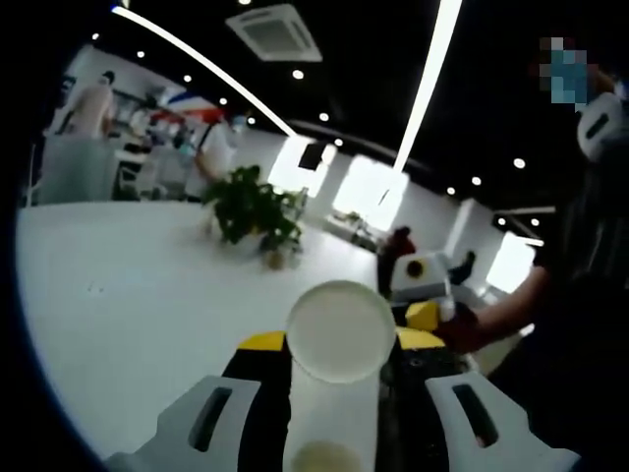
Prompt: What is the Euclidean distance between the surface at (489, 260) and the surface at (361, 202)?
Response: 3.54 m

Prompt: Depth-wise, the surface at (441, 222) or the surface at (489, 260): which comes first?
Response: the surface at (489, 260)

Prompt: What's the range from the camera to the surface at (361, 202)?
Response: 5.16 m

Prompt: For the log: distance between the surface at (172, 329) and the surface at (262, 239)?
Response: 0.54 m

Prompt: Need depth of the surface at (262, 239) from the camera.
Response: 0.78 m

